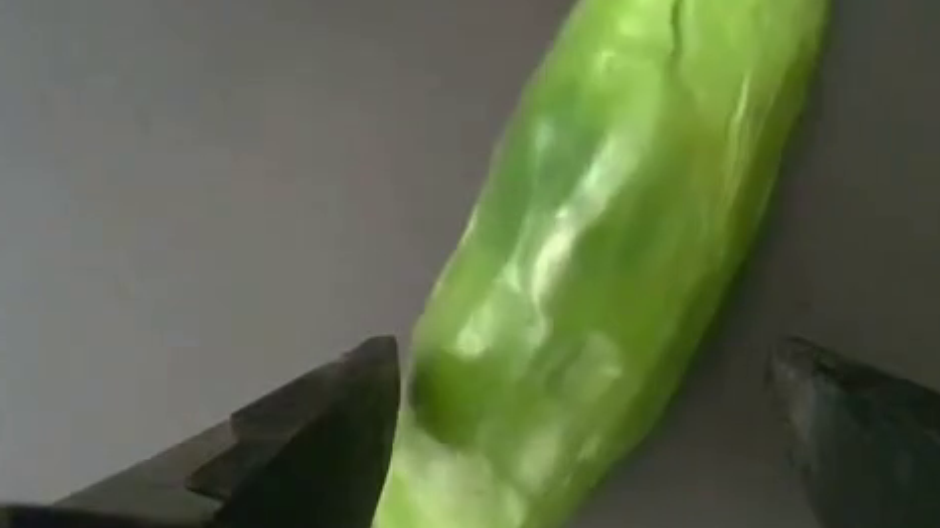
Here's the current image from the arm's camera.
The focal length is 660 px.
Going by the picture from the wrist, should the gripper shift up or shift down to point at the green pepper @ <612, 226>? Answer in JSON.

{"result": "up"}

